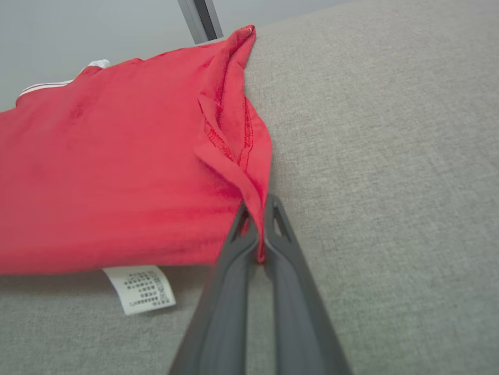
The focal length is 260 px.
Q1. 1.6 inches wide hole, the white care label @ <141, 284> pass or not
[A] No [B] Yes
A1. B

